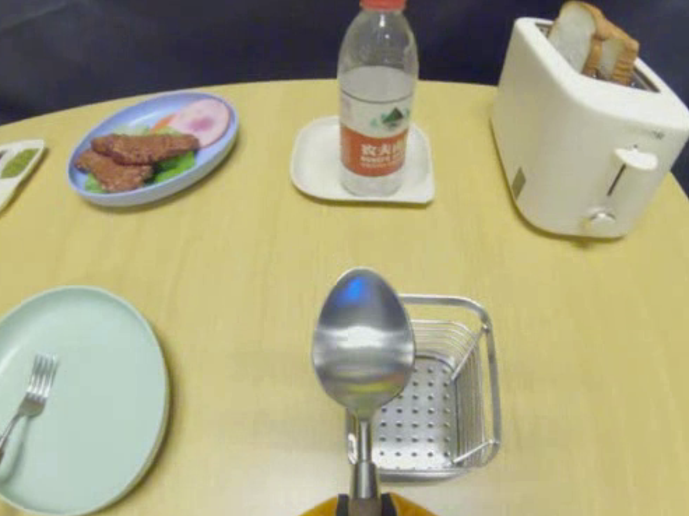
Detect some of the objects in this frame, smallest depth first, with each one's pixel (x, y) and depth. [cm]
- metal wire basket: [445, 423], 29.3 cm
- bread slice: [582, 34], 30.5 cm
- brown meat piece: [113, 176], 39.0 cm
- brown meat piece: [123, 148], 40.5 cm
- white square plate: [315, 158], 44.1 cm
- blue oval plate: [140, 116], 47.1 cm

